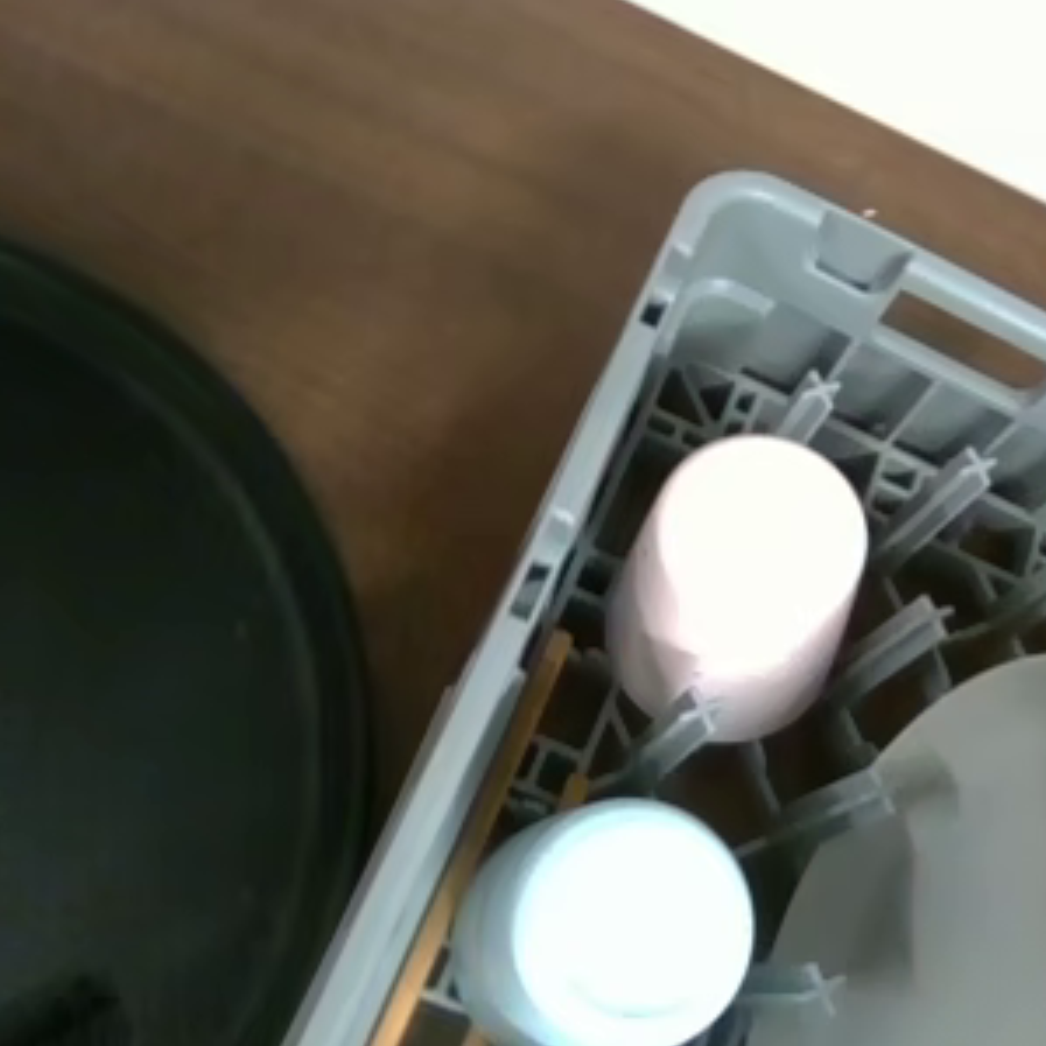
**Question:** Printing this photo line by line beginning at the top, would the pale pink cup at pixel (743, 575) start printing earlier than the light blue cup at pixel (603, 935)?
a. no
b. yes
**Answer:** b.

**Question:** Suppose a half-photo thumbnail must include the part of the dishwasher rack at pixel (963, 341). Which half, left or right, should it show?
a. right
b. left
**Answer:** a.

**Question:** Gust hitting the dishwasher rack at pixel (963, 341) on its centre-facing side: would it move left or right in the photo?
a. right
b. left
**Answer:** a.

